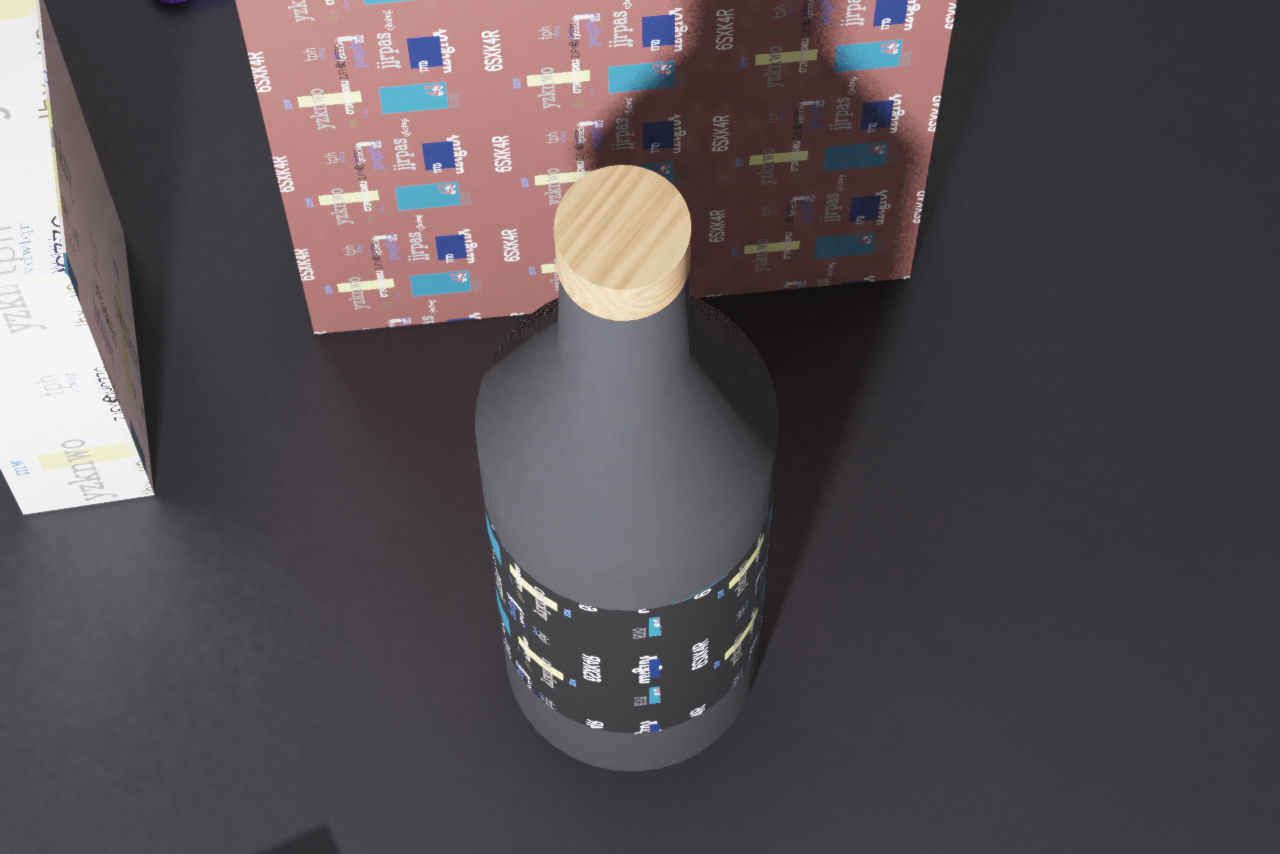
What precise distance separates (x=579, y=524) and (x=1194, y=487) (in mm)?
281

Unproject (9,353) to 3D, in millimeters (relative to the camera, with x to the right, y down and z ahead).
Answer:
(-172, -20, 936)

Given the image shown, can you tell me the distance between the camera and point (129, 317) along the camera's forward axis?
1056 millimetres

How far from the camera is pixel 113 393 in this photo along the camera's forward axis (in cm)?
97.2

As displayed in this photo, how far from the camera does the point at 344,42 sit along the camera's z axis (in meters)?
0.894

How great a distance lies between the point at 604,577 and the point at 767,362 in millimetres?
223

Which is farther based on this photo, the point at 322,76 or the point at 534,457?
the point at 322,76

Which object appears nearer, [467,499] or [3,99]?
[3,99]

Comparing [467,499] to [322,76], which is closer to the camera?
[322,76]

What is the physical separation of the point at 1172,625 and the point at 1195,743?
37mm

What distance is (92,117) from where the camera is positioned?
1.097 m

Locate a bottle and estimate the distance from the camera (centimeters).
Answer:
[628, 488], 82.5 centimeters

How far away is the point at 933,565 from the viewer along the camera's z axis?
104.0cm

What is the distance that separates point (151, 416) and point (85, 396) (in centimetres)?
8.9

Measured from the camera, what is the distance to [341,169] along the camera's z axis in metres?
0.963

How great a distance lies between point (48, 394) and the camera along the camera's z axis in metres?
0.965

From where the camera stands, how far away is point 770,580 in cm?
103.9

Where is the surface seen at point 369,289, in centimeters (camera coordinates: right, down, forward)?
(-8.2, -4.2, 104.1)
